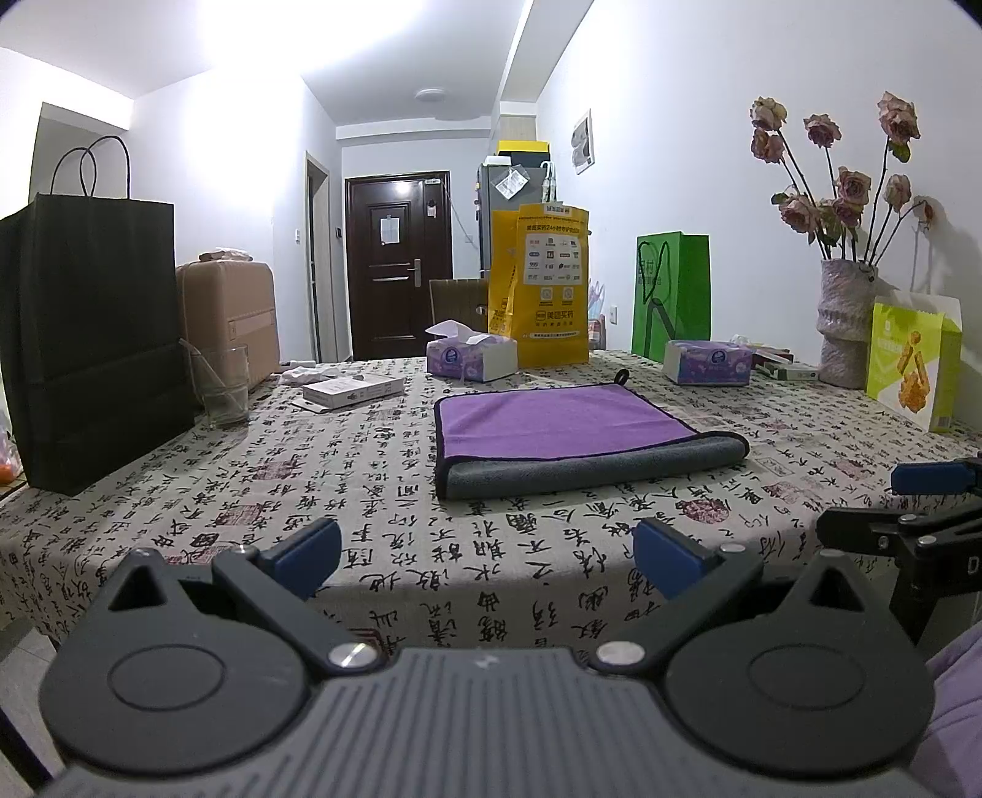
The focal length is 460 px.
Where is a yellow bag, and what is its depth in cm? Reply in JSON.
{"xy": [544, 309], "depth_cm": 81.7}
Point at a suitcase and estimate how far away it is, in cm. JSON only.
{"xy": [226, 303], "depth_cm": 59.9}
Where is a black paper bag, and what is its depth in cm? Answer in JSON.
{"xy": [97, 386], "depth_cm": 37.0}
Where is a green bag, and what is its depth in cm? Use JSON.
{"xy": [673, 261], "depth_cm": 81.6}
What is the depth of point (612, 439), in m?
0.475
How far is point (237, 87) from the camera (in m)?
2.320
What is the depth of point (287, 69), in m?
2.468
